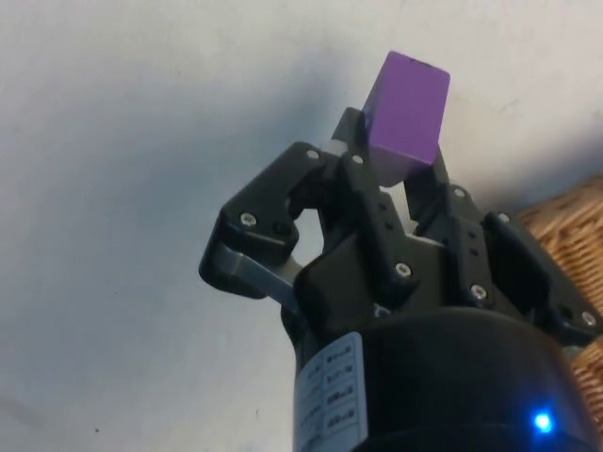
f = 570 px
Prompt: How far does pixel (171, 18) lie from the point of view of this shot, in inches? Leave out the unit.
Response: 12

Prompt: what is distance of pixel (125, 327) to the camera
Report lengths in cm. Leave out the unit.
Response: 41

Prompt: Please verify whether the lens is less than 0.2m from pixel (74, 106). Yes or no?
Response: no

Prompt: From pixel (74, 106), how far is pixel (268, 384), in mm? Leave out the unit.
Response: 241

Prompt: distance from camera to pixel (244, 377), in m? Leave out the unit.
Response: 0.43

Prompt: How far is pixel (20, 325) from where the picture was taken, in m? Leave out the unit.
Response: 0.41

